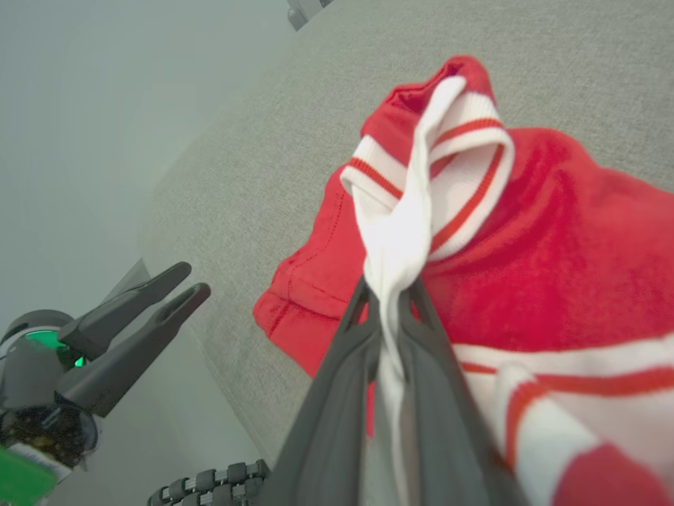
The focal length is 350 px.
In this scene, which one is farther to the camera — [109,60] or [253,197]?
[109,60]

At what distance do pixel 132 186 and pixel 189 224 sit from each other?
20.88 inches

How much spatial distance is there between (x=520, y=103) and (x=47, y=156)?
798mm

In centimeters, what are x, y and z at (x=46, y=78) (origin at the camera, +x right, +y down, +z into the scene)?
(-51.2, -30.9, 64.5)

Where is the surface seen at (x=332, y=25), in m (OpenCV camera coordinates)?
(-0.005, -0.269, 0.408)

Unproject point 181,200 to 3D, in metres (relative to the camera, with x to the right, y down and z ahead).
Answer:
(-0.158, -0.054, 0.376)

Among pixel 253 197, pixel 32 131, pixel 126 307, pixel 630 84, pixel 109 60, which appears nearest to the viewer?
pixel 630 84

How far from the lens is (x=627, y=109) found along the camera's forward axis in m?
0.156

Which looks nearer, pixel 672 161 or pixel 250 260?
pixel 672 161

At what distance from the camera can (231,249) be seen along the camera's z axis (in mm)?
286

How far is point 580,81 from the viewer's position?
179mm

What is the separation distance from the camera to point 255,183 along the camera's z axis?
307mm

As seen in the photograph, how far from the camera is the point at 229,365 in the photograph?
9.43 inches

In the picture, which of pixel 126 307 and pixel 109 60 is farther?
pixel 109 60

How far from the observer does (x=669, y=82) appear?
15.1 cm

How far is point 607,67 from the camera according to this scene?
174 mm

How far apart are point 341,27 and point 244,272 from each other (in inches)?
12.11

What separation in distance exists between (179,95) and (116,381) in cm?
83.6

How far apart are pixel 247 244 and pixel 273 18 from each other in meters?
0.917

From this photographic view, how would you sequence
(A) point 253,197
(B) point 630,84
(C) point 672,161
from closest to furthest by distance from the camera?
1. (C) point 672,161
2. (B) point 630,84
3. (A) point 253,197

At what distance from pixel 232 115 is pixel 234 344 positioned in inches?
11.09

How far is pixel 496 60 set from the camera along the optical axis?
224 mm

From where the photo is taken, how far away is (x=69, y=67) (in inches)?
27.27
